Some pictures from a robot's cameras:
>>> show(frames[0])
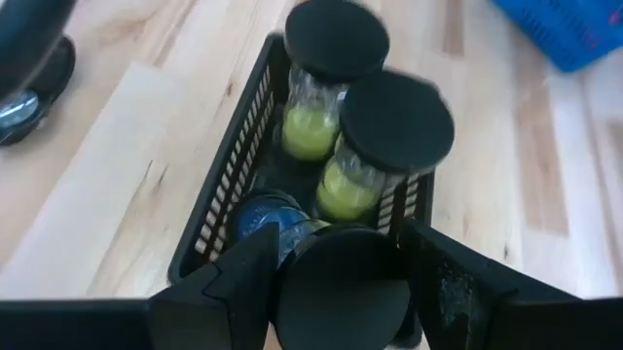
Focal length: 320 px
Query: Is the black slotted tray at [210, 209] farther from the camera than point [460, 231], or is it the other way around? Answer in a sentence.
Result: Of the black slotted tray at [210, 209] and point [460, 231], the one with the larger depth is point [460, 231].
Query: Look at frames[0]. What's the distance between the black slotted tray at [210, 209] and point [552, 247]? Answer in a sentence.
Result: Going straight from the black slotted tray at [210, 209] to point [552, 247] covers 24.5cm.
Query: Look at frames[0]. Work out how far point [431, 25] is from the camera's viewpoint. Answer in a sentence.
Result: The range from the camera to point [431, 25] is 30.6cm.
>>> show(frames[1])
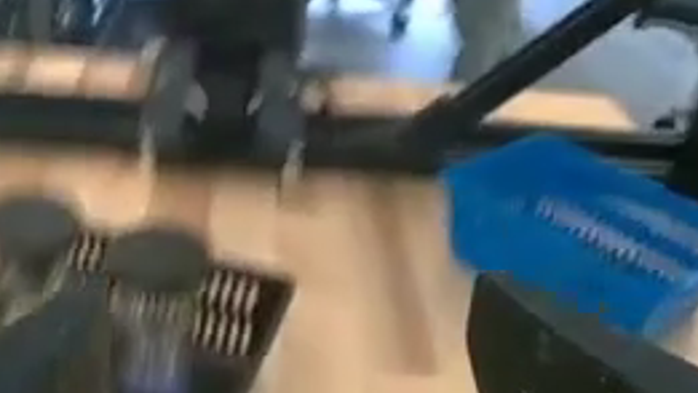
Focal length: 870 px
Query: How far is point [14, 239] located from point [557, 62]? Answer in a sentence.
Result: Measured in 3D, the distance from point [14, 239] to point [557, 62] is 40.9cm.
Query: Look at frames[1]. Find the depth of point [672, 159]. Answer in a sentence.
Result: Measured from the camera, point [672, 159] is 70.7cm away.
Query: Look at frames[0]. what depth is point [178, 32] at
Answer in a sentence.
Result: The camera is separated from point [178, 32] by 24.6cm.
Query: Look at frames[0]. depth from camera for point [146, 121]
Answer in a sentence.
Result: The range from the camera to point [146, 121] is 21.2cm.
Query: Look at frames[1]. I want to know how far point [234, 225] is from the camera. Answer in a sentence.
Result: The depth of point [234, 225] is 58.2cm.
